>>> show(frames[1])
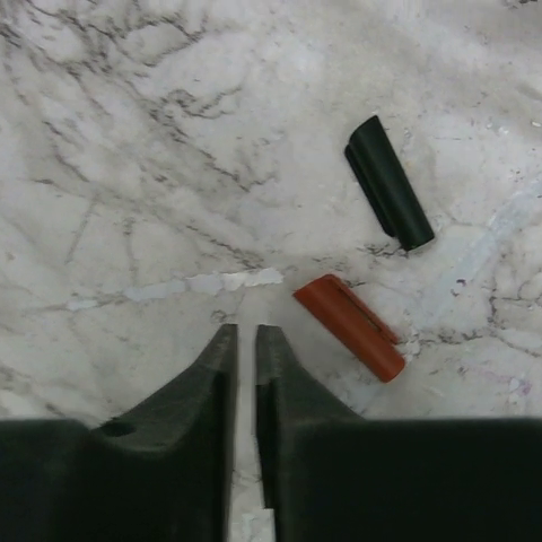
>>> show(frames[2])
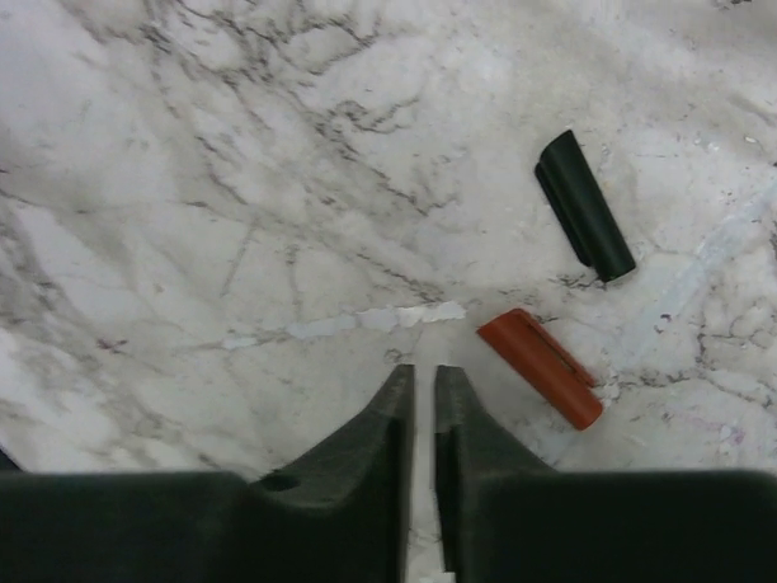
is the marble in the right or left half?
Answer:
left
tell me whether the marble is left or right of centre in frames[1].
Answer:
left
